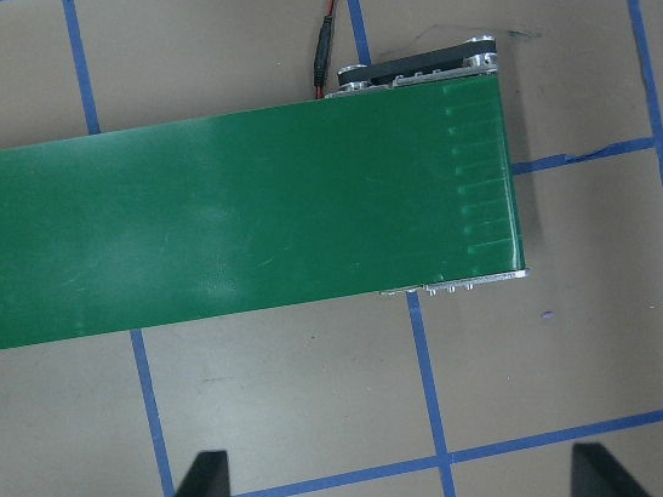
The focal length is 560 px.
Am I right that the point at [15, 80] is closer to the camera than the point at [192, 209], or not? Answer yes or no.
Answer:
no
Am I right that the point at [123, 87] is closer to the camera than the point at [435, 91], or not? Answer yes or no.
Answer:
no
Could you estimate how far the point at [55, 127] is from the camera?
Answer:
around 19.5 in
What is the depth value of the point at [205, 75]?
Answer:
around 19.2 in
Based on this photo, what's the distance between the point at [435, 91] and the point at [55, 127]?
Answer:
around 12.9 in
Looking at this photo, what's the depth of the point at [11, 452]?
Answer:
around 20.1 in
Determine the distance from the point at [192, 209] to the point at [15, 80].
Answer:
around 8.6 in
